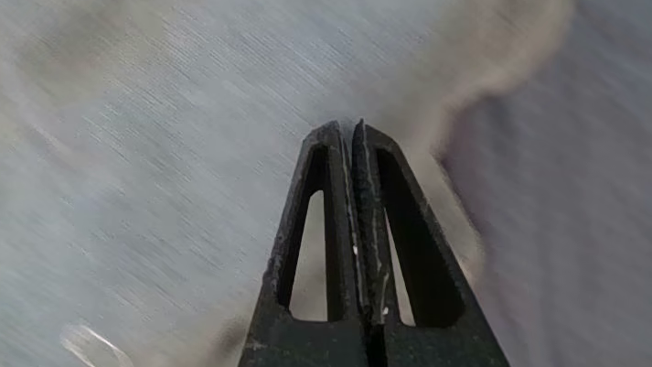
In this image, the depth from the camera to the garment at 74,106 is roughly 7.2 inches.
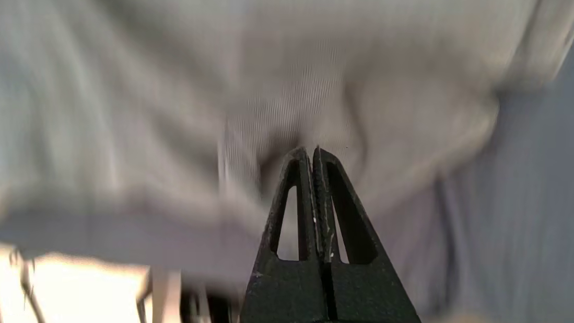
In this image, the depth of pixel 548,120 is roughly 8.3 inches.
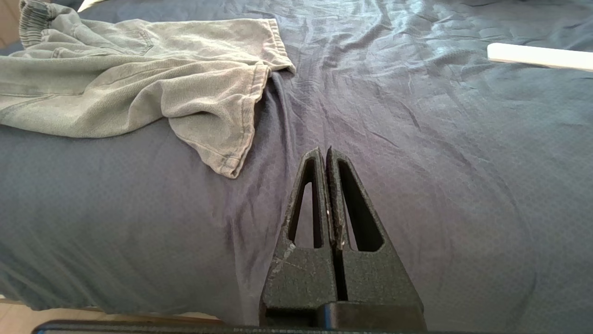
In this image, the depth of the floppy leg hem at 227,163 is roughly 14.4 inches.
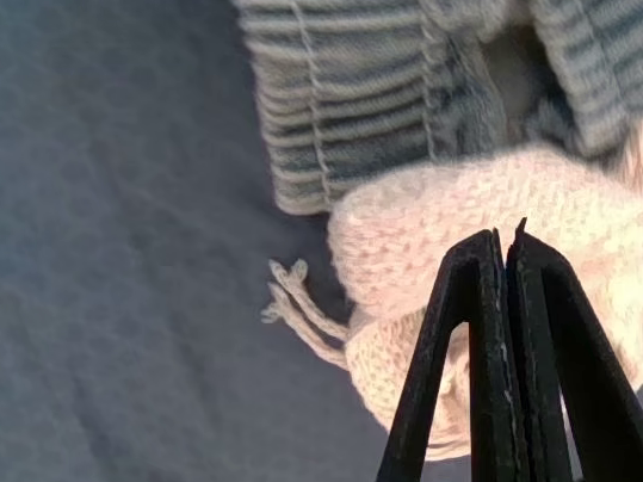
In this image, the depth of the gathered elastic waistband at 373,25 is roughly 5.9 inches.
